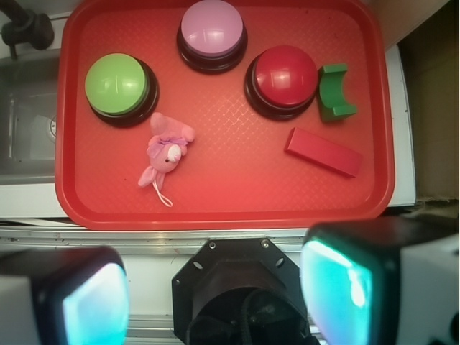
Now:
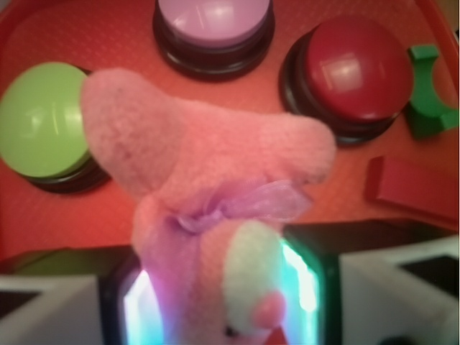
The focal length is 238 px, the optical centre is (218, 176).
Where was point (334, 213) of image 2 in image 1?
[265, 156]
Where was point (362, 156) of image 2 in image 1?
[287, 126]
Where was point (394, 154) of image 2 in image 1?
[308, 129]
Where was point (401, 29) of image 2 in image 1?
[334, 51]
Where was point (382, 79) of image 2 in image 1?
[296, 83]
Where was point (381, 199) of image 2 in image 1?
[291, 151]
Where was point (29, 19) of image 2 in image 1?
[99, 18]
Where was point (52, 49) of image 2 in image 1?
[115, 41]
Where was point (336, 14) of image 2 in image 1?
[290, 38]
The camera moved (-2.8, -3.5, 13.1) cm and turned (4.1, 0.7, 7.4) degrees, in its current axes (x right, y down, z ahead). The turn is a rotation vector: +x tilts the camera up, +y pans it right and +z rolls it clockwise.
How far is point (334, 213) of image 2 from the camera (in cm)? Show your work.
Match in image 1: (265, 156)
Lens distortion: small
Without the rotation = (265, 156) rotated by (-4.1, -0.7, -7.4) degrees = (260, 167)
Shift in x = 260 - 334 = -74 px
Pixels from centre = 260 - 218 = 42 px
Depth = (focal length × move right - pixels from centre × move ahead) / shift = (238 × (-2.8) - 42 × 13.1) / (-74) = (-666.4 - 550.2) / (-74) = -1216.6 / (-74) = 16.4 cm
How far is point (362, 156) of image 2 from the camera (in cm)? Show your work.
Match in image 1: (287, 126)
Lens distortion: small
Without the rotation = (287, 126) rotated by (-4.1, -0.7, -7.4) degrees = (277, 136)
Shift in x = 277 - 362 = -85 px
Pixels from centre = 277 - 218 = 59 px
Depth = (focal length × move right - pixels from centre × move ahead) / shift = (238 × (-2.8) - 59 × 13.1) / (-85) = (-666.4 - 772.9) / (-85) = -1439.3 / (-85) = 16.9 cm
